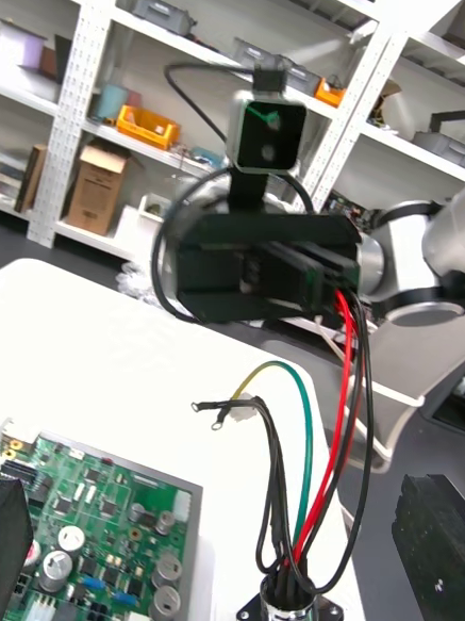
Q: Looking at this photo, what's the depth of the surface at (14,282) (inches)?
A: 33 in.
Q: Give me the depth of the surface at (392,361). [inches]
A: 53 in.
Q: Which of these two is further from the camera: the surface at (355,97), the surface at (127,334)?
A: The surface at (355,97).
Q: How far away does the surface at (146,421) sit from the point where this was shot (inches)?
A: 26 in.
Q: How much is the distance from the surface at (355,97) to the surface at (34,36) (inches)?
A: 65 in.
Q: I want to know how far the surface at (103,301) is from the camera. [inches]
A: 36 in.
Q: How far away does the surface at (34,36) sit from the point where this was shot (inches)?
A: 80 in.
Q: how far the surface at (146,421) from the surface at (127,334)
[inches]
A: 9 in.
